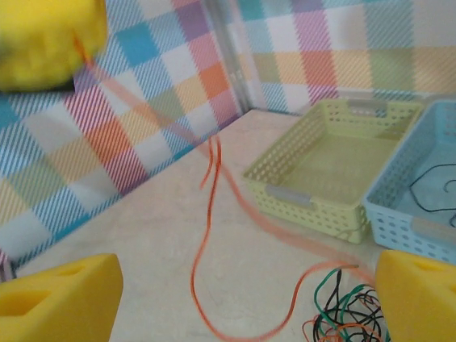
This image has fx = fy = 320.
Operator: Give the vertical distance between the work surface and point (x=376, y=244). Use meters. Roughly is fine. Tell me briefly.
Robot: Point (x=376, y=244) is 0.00 metres above the work surface.
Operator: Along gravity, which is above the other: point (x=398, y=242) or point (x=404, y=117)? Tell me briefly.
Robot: The one that's higher is point (x=404, y=117).
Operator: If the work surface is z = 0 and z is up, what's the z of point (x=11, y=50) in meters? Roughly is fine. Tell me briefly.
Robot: Measured up from the work surface, point (x=11, y=50) is at 0.38 metres.
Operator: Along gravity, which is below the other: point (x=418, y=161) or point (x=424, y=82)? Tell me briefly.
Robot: Of point (x=418, y=161) and point (x=424, y=82), point (x=418, y=161) is lower.
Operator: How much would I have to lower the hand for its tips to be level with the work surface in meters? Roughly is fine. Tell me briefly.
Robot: To bring its tips level with the work surface, the hand must descend 0.30 metres.
